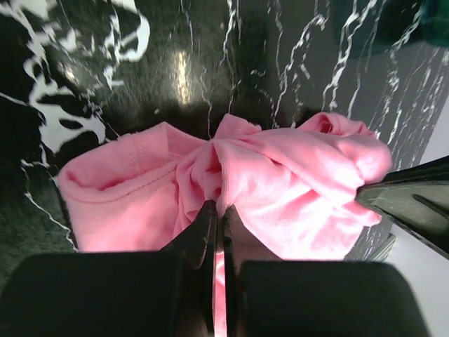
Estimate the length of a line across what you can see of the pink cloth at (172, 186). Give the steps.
Physical span ≈ 18.3 cm
Edges: (59, 186), (359, 186)
Apparent span = 359 - 59 = 300 px
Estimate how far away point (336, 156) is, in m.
0.172
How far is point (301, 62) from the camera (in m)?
0.206
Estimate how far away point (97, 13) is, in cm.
11.4
